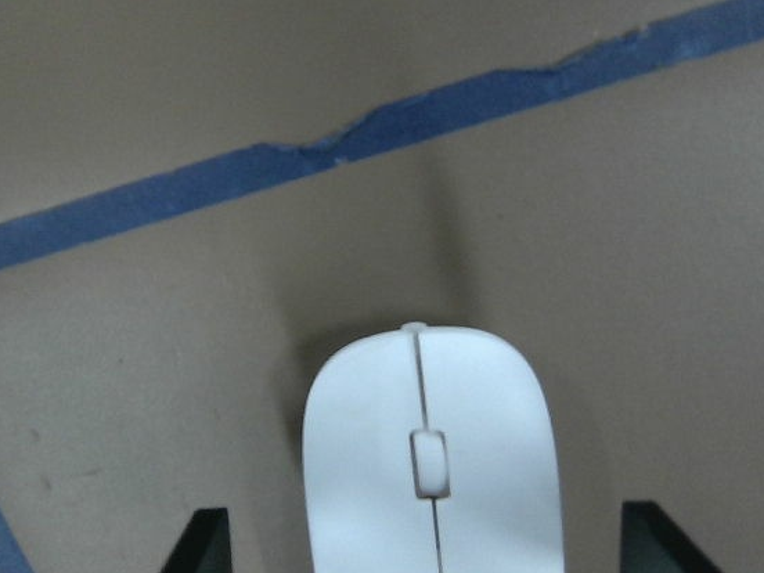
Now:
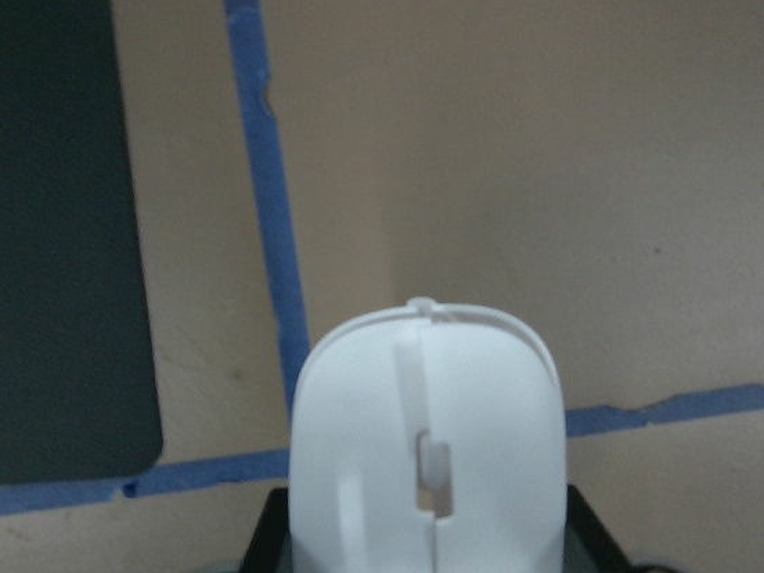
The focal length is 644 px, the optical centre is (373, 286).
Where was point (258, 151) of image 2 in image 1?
out of view
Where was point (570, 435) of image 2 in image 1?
[227, 202]
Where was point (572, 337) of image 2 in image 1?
[179, 43]
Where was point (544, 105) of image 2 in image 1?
out of view
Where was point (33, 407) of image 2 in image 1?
out of view
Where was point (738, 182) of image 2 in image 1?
out of view
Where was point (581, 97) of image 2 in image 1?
out of view
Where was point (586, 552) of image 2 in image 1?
on the gripper
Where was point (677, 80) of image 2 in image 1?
out of view
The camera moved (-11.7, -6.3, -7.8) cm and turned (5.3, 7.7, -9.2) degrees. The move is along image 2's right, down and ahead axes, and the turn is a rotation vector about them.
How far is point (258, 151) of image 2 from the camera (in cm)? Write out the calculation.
In image 1: out of view, so can't triangulate
Estimated depth ≈ 19.1 cm
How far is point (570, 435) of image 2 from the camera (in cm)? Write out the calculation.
In image 1: (227, 202)
Lens distortion: small
Corrected for the turn = (227, 202) rotated by (-5.3, -7.7, 9.2) degrees = (146, 230)
Disparity in x = 146 − 570 = -424 px
Pixels from centre = 146 − 373 = -227 px
Depth = (focal length × move right − pixels from centre × move ahead) / disparity = (644 × (-11.7) − (-227) × (-7.8)) / (-424) = (-7534.8 − 1770.6) / (-424) = -9305.4 / (-424) = 21.9 cm
